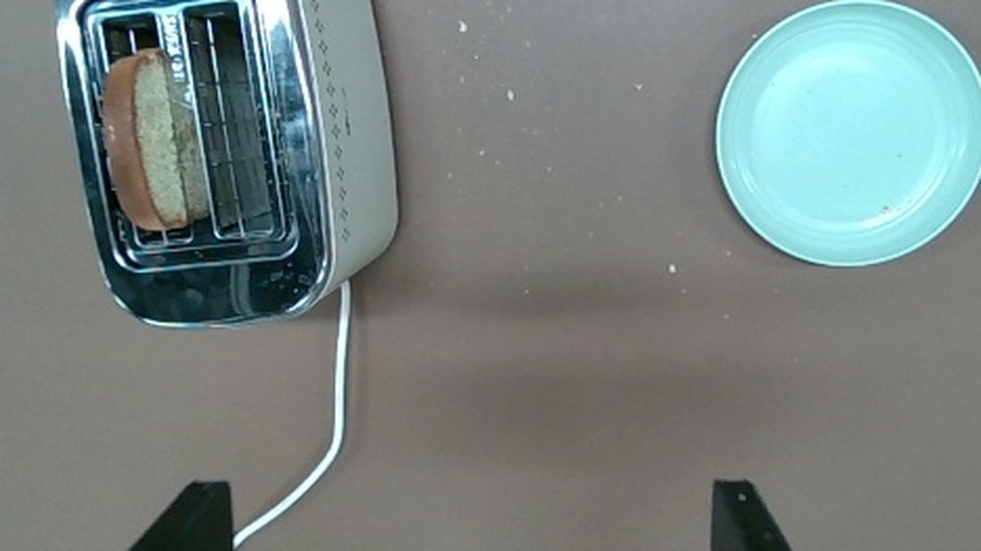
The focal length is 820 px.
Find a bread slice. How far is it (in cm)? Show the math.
Pixel: (158, 177)
Endpoints: (134, 55), (169, 230)
Apparent size = sqrt((169 - 134)**2 + (230 - 55)**2) = 178 px
Actual size ~ 10.0 cm
Depth = focal length * actual size / apparent size = 820 * 10.0 / 178 = 46.1 cm
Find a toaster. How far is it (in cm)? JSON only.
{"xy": [260, 24], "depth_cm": 46.8}
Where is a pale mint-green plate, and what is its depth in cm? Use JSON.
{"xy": [852, 128], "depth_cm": 61.2}
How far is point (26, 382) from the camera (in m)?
0.719
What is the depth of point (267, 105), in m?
0.473
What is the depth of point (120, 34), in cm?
48.7
